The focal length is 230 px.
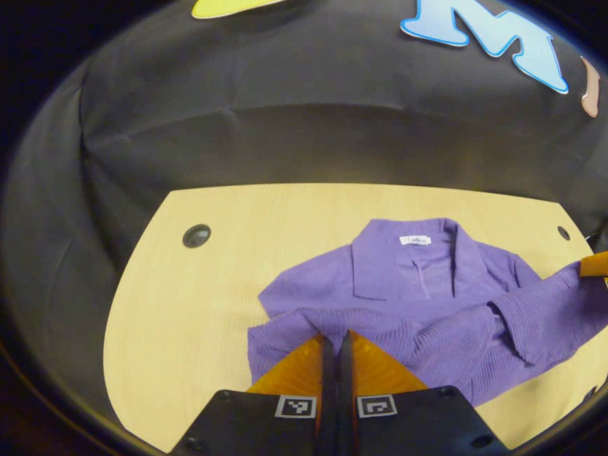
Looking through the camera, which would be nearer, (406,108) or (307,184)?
(406,108)

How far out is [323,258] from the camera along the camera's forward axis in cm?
33.7

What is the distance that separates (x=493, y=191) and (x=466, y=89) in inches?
13.69

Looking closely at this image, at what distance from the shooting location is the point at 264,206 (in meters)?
0.475

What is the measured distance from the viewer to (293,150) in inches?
18.06

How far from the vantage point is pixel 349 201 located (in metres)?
0.463

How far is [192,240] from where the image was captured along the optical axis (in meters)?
0.416

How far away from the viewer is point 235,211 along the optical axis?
0.472 meters

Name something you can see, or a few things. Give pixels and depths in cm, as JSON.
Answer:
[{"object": "black cloth wall", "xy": [308, 120], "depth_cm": 40.0}, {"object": "light wooden table", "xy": [196, 311], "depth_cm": 29.7}, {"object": "purple collared garment", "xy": [422, 296], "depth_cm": 27.2}]

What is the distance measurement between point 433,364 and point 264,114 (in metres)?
0.515

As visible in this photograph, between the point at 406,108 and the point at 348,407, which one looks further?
the point at 406,108

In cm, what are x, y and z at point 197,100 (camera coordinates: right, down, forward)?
(-23.9, -30.9, 37.2)

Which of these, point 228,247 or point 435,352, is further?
point 228,247

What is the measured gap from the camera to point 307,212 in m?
0.449

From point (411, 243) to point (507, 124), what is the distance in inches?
15.63

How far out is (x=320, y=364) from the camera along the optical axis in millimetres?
97

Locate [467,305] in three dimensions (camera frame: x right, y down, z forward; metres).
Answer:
(0.229, 0.126, 0.241)

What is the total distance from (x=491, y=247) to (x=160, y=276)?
63.5 centimetres
